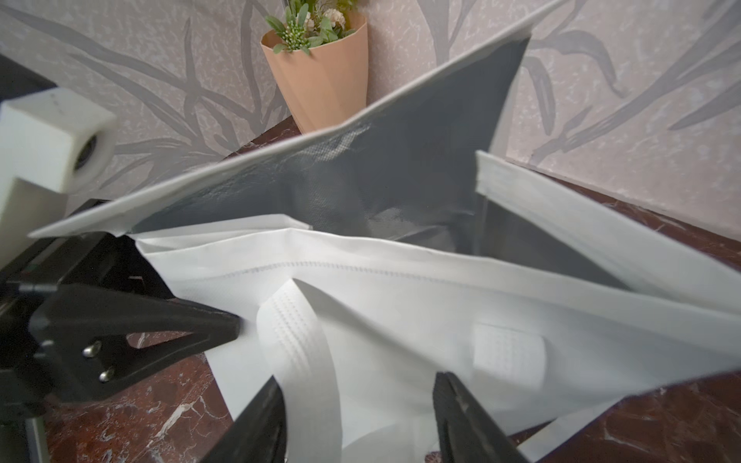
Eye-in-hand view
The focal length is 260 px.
**Question:** Could you tell me how far to the left or right the white handle strap seen at (310, 378) is from the fingers (cm)? Format: JSON Count left as positive.
**Answer:** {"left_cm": 1.8}

**Question:** In the end effector's frame, what's the up/down move from the current aim to the white handle strap seen at (310, 378) (cm)? Format: JSON Use signs: + is up.
**Answer:** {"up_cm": 1.0}

